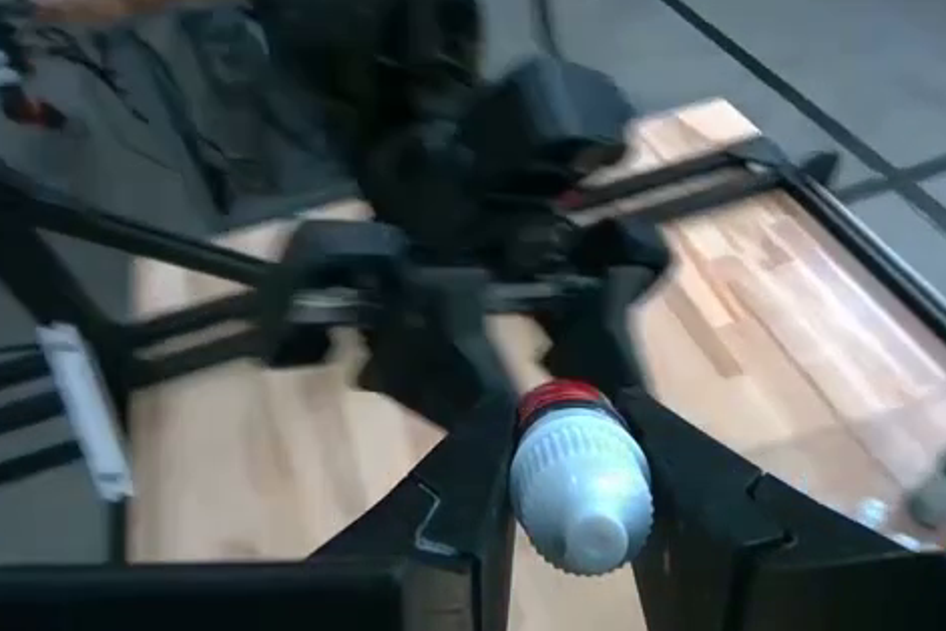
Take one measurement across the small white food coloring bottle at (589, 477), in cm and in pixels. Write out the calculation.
Real span ≈ 1.6 cm
Edges: (511, 477), (649, 477)
Apparent span = 649 - 511 = 138 px
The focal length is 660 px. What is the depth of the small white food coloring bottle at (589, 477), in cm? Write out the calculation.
Distance from the camera = focal length · real span / apparent span = 660 · 1.6 / 138 = 7.7 cm
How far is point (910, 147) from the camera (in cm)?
214.0
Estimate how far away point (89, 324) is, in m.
0.549
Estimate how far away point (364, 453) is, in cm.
56.5
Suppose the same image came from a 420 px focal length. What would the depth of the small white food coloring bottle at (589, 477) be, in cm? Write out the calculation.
Distance from the camera = focal length · real span / apparent span = 420 · 1.6 / 138 = 4.9 cm
